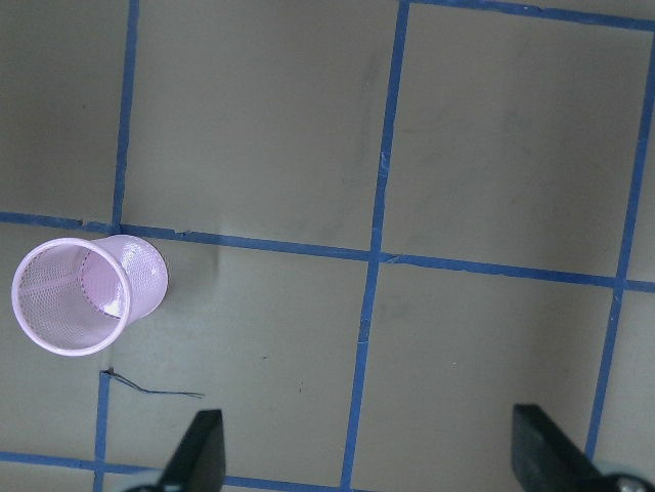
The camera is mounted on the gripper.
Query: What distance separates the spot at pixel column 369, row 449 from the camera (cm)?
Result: 47 cm.
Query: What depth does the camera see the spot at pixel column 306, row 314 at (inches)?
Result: 18 in.
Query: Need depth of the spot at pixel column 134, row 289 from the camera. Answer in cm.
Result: 38 cm.
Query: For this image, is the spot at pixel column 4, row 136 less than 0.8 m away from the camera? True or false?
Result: True.
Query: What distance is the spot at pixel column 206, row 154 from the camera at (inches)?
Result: 17 in.
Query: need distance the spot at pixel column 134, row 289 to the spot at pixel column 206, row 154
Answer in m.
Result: 0.14 m.
